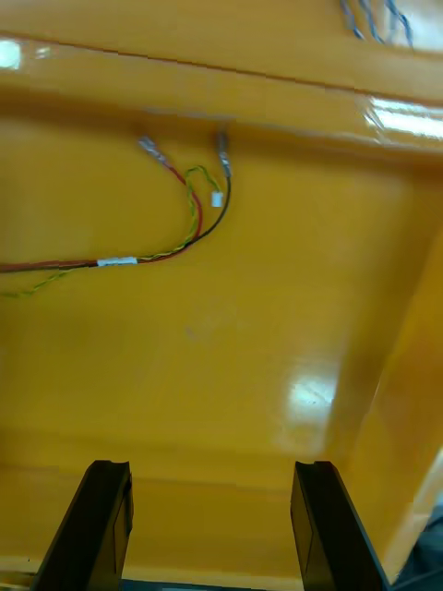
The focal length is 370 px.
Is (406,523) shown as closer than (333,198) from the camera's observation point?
No

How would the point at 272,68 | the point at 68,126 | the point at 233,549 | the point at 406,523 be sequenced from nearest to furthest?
1. the point at 272,68
2. the point at 68,126
3. the point at 406,523
4. the point at 233,549

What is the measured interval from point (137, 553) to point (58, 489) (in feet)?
0.264

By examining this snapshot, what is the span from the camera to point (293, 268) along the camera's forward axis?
0.738 ft

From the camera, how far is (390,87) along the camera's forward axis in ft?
0.426

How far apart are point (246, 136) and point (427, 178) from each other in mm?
105

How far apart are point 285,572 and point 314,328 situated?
175mm

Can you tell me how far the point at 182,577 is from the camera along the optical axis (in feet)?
0.820

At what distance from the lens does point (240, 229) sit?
0.215m

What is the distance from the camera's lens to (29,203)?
20.8cm

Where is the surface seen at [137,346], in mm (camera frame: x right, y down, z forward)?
(-51, 35, 247)

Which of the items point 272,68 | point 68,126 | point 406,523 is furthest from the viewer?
point 406,523

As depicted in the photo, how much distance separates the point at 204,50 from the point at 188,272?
4.87 inches

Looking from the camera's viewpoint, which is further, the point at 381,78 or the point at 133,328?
the point at 133,328

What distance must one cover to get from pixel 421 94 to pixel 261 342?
6.35 inches

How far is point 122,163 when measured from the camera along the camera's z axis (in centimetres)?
20.0

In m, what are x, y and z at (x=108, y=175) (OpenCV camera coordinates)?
(-0.058, -0.066, 0.202)

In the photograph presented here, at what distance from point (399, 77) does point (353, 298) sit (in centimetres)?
13.4

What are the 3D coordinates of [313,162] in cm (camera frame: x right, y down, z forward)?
(5.5, -7.3, 20.0)

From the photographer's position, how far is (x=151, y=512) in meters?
0.280

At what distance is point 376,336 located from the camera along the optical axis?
0.805 ft

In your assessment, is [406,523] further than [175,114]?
Yes

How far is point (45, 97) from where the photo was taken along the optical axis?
136mm
